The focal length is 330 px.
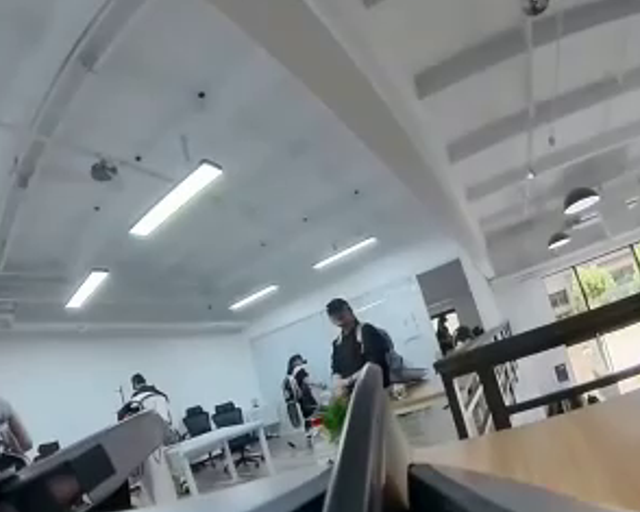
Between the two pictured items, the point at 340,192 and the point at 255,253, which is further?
the point at 255,253

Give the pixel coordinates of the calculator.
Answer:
[355, 506]

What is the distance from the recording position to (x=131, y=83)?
2.74 metres

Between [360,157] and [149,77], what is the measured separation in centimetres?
290.2

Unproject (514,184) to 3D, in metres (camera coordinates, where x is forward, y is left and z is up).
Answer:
(5.535, -3.585, 1.454)

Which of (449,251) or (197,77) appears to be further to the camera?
(449,251)

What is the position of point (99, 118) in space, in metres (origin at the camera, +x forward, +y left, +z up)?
(2.944, 2.149, 1.357)

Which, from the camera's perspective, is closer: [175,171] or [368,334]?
[368,334]

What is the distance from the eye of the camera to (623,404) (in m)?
0.66

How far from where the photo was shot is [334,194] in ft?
18.18

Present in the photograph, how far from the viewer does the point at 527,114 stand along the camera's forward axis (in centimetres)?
424.3

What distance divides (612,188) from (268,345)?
8527 millimetres

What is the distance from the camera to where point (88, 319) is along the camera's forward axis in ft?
17.19

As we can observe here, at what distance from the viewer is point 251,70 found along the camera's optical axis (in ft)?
9.90

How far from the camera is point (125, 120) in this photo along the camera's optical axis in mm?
3090

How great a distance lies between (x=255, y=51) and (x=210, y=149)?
1372 millimetres

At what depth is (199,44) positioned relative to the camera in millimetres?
2611

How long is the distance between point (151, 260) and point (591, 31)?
7392 millimetres
